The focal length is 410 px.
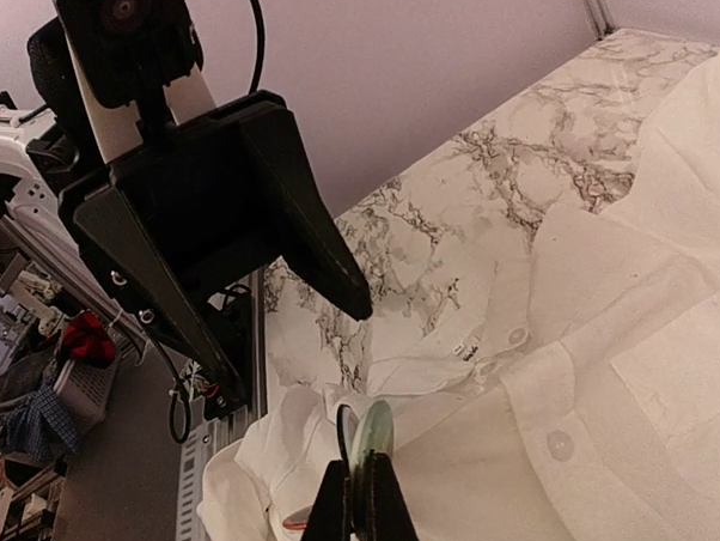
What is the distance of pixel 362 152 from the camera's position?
0.617 meters

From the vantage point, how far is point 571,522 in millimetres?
178

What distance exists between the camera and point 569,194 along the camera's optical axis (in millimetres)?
351

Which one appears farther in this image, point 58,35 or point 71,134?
point 71,134

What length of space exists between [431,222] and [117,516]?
53.5 centimetres

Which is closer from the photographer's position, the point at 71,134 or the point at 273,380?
the point at 71,134

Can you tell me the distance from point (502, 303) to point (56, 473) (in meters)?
0.788

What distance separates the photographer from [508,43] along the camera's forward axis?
1.868 ft

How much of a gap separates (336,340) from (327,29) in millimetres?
419

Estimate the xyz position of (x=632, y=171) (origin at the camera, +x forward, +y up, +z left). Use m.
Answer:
(0.317, 0.090, -0.252)

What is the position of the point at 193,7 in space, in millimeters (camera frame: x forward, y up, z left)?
(446, 354, 221)

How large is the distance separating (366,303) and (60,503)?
0.747 m

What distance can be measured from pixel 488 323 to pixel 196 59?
0.272 meters

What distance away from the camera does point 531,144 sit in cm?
43.6

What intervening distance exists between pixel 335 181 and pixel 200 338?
1.817ft

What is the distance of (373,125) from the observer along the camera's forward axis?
1.959 feet

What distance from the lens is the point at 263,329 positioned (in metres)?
0.495

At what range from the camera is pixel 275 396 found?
1.306ft

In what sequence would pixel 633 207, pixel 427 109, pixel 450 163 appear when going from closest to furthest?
pixel 633 207 → pixel 450 163 → pixel 427 109

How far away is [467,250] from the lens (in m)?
0.386

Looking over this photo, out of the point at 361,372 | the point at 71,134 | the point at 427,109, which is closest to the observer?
the point at 71,134

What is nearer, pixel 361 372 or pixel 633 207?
pixel 633 207

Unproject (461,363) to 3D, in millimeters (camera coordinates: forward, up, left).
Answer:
(301, -70, -77)
